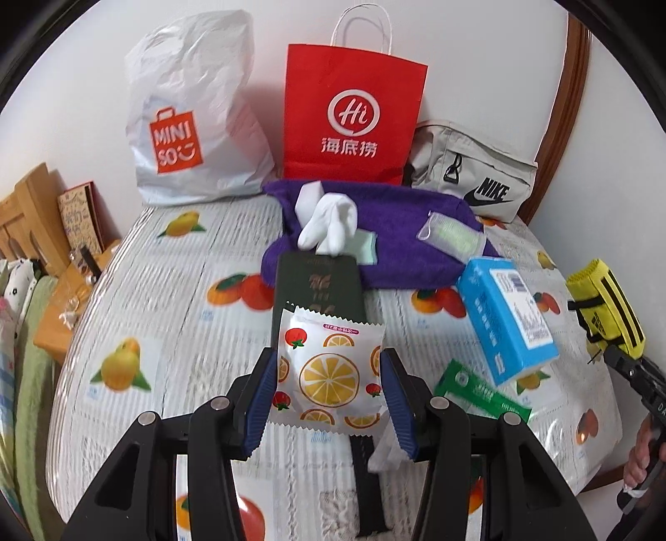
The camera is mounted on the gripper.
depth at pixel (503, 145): 43.6 centimetres
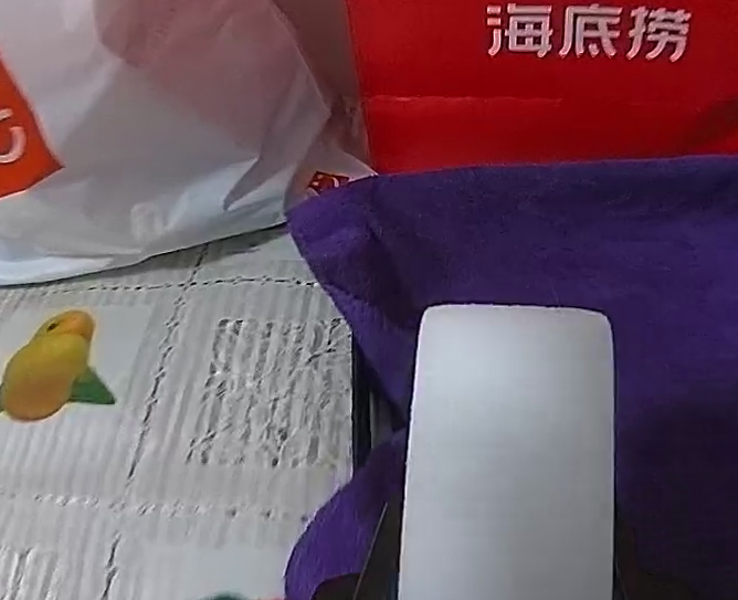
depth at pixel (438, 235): 30.9 centimetres
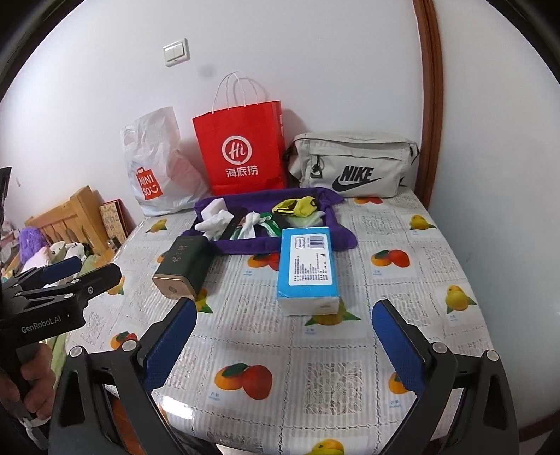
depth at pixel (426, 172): 63.0 centimetres
